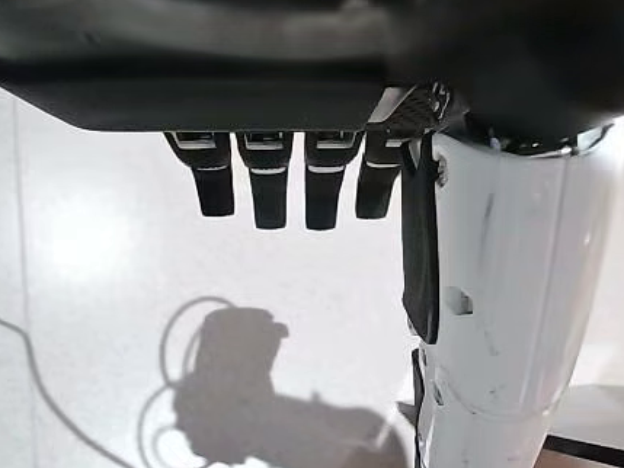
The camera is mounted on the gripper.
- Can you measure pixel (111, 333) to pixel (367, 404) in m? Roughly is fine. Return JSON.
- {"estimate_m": 0.31}
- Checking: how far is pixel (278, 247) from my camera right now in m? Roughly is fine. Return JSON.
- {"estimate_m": 0.60}
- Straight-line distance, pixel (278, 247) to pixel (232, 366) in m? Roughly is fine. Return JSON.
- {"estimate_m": 0.16}
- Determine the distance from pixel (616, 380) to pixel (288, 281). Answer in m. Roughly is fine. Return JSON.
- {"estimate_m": 0.42}
